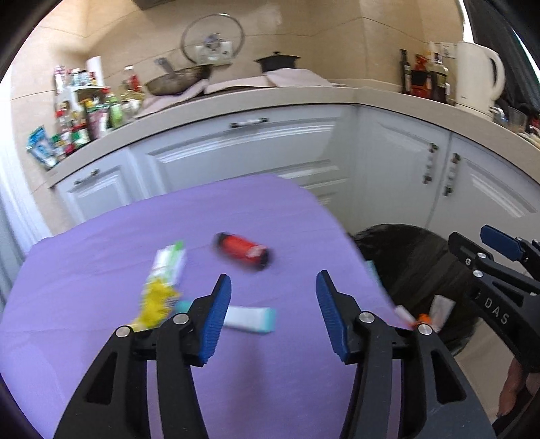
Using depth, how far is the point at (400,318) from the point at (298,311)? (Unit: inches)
Roughly 3.9in

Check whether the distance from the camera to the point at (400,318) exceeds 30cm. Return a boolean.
False

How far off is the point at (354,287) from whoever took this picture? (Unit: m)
Roughly 0.182m

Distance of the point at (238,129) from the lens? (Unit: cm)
Roughly 59.1cm

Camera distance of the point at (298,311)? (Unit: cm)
Roughly 17.2cm

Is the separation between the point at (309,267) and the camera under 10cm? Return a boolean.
False

